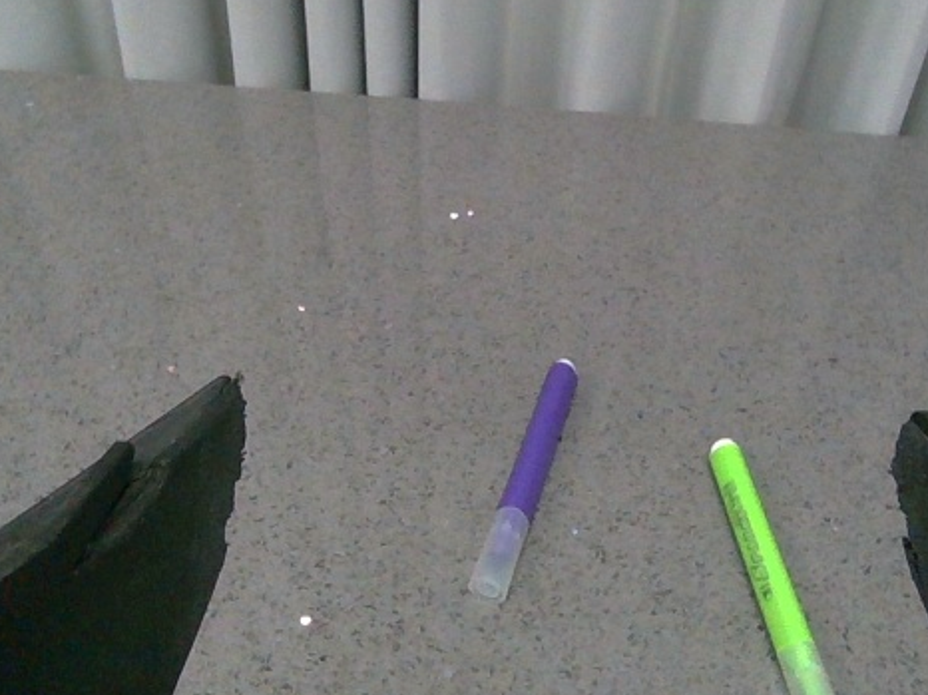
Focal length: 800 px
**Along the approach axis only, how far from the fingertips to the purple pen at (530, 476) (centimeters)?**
17.5 cm or so.

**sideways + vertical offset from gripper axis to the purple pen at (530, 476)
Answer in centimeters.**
Move the gripper 0.7 cm right and 19.6 cm down.

